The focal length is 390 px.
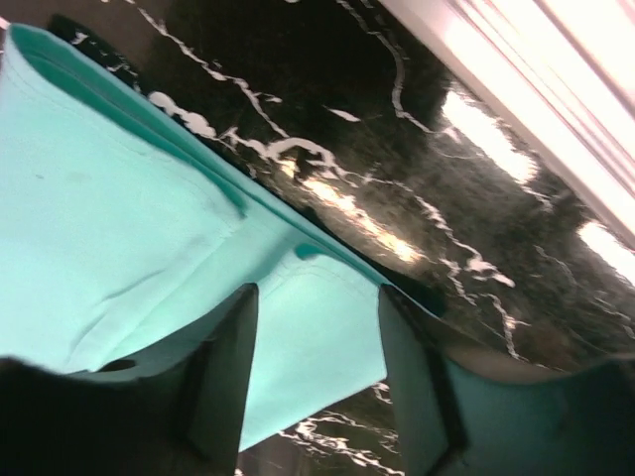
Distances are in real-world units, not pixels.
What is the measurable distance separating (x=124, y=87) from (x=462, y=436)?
16.5 centimetres

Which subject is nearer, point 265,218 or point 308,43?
point 308,43

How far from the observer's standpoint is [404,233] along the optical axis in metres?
0.179

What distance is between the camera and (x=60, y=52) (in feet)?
0.482

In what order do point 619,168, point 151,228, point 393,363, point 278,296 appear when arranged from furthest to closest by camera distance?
point 278,296 > point 151,228 > point 619,168 > point 393,363

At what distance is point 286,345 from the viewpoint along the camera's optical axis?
245 millimetres

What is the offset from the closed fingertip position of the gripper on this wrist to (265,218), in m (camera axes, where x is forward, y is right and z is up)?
(0.035, -0.025, 0.031)

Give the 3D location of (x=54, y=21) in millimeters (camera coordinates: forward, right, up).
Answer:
(142, -99, 82)

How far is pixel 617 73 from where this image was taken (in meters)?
0.127

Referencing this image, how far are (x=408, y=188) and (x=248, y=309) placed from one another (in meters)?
0.084

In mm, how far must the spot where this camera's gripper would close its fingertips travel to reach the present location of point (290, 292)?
64

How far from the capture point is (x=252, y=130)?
158 mm

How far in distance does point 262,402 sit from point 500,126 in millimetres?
249

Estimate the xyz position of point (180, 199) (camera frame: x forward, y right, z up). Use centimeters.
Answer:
(18.0, -6.6, 2.0)

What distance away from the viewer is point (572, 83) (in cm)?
13.1

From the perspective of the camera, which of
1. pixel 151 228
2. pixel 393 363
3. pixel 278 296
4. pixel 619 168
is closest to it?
pixel 393 363

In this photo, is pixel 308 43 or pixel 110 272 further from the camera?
pixel 110 272

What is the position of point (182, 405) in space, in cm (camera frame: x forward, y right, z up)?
(6.8, -2.5, -2.9)

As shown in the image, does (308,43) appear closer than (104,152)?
Yes

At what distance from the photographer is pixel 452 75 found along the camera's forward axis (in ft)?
0.442

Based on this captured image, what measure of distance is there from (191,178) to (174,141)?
17 millimetres

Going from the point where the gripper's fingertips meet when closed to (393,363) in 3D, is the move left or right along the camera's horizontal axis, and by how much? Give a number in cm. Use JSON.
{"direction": "right", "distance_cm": 2.4}

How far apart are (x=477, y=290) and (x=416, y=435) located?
0.119m

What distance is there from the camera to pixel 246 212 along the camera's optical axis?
184 millimetres

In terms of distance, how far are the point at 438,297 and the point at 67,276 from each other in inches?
8.44

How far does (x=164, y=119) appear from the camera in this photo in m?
0.160

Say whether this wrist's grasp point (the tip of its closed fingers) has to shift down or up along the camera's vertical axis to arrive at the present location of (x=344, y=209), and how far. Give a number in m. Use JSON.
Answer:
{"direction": "up", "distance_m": 0.034}
